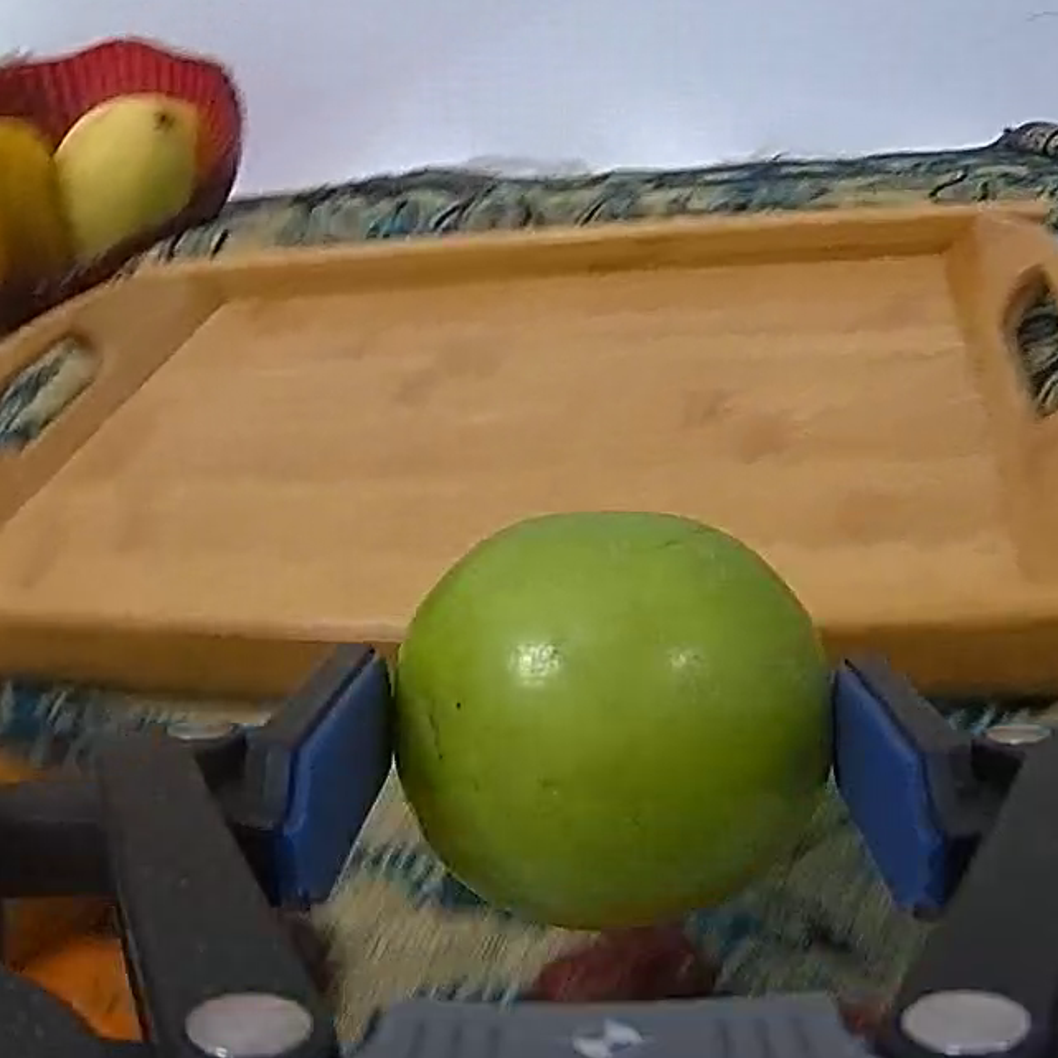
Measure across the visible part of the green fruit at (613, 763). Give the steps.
Physical size ≈ 4.7 cm
Edge pixels: (613, 514), (613, 926)
Apparent size = 926 − 514 = 412 px
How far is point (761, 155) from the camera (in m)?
0.79
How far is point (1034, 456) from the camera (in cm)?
30.8
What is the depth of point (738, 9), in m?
0.75
